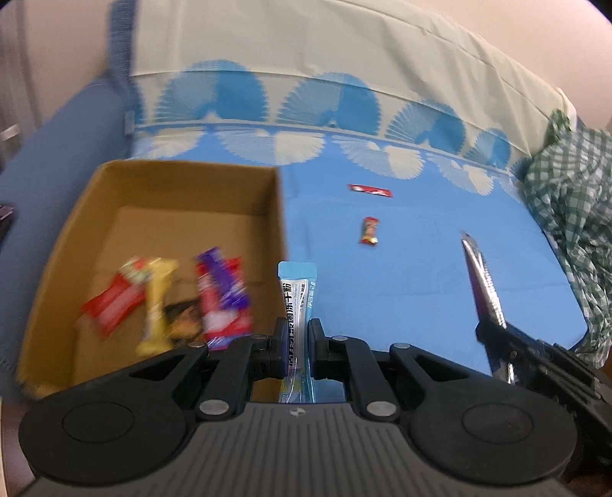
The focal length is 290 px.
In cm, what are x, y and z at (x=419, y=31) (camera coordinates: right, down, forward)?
(29.8, -56.1, 49.8)

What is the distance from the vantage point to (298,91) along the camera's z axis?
0.586 m

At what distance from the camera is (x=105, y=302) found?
27.4cm

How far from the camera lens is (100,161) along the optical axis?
39.6 cm

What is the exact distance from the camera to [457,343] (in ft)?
1.348

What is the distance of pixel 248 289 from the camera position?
0.374 metres

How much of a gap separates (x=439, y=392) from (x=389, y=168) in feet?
2.248

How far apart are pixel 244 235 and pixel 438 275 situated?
35.9 cm

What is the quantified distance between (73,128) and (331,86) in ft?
1.849

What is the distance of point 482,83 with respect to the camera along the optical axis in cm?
59.5

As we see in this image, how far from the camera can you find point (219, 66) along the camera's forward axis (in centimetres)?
50.6

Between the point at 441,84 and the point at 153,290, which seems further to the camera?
the point at 441,84

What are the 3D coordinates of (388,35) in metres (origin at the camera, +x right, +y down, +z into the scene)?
(0.213, -0.528, 0.504)

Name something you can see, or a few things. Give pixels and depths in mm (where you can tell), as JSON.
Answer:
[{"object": "blue sheet", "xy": [402, 291], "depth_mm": 457}, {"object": "blue sachet", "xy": [297, 291], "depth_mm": 156}, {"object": "cardboard box", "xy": [275, 214]}]

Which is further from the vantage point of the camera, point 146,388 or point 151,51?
point 151,51

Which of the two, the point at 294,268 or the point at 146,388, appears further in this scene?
the point at 294,268

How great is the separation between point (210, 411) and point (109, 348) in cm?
31.8

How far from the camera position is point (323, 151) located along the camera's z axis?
2.122 feet
